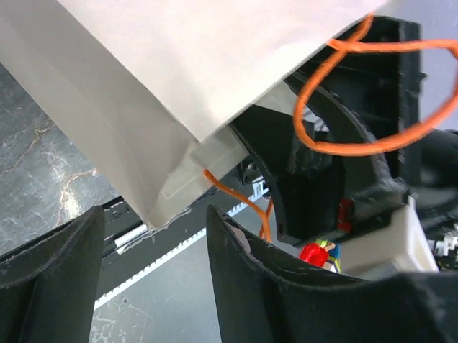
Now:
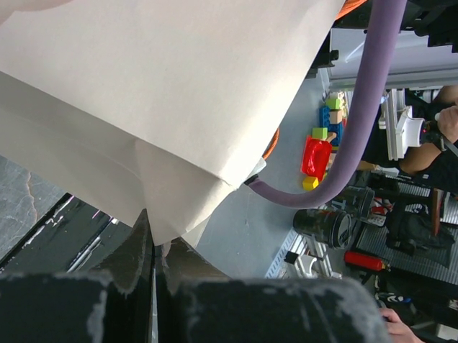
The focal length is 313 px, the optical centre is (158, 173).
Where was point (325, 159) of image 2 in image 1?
[319, 265]
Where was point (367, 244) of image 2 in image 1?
out of view
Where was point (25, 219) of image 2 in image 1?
[49, 221]
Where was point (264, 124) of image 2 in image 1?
moved
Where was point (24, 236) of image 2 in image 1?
[42, 235]
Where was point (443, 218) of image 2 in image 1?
out of view
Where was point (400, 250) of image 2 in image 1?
out of view
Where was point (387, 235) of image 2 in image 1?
out of view
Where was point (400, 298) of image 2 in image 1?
out of view
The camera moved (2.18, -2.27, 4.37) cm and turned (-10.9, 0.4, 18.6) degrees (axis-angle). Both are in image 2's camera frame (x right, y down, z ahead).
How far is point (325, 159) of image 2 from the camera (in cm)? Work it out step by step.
Same point in image 1: (319, 265)
Lens distortion: small
With the camera's turn undone = (319, 265) rotated by (10.9, -0.4, -18.6) degrees = (324, 150)
Disparity in y = 150 - 159 = -9 px, too small to triangulate
Estimated depth ≈ 73.7 cm
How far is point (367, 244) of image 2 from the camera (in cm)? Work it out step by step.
Same point in image 1: out of view, so can't triangulate
Estimated depth ≈ 368.3 cm
